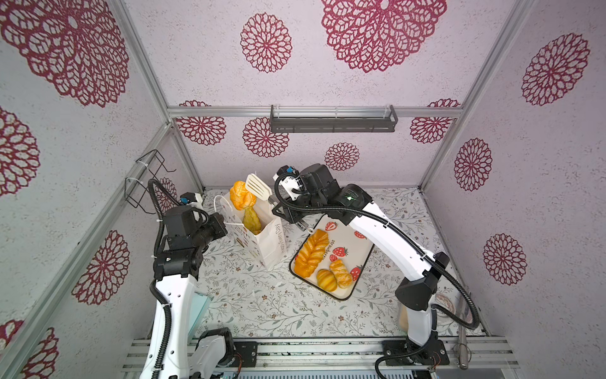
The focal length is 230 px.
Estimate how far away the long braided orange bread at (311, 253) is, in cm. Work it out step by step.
Edge pixels: (298, 276), (324, 230)
Real size ≈ 22.6 cm
Size in the image = √((324 − 298)² + (276 − 230)²) = 53 px
Depth = focal length × real size ÷ size in the image = 230 × 22.6 ÷ 53 = 98.1 cm
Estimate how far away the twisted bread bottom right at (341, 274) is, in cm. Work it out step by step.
Edge pixels: (334, 260), (348, 287)
Real size ≈ 11.1 cm
Size in the image = √((348 − 334)² + (287 − 260)²) = 30 px
Depth = focal length × real size ÷ size in the image = 230 × 11.1 ÷ 30 = 85.1 cm
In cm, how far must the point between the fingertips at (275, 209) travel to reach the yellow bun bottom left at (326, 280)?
35.5
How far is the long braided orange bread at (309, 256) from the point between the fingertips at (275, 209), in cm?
33.2
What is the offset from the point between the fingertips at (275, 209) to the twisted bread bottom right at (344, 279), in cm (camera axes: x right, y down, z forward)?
23.9, 26.0, 17.5
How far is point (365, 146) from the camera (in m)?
1.104
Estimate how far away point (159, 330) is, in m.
0.412
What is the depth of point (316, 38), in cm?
77.3
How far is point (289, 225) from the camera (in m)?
1.087
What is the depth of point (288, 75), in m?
0.856
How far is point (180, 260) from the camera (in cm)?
48.2
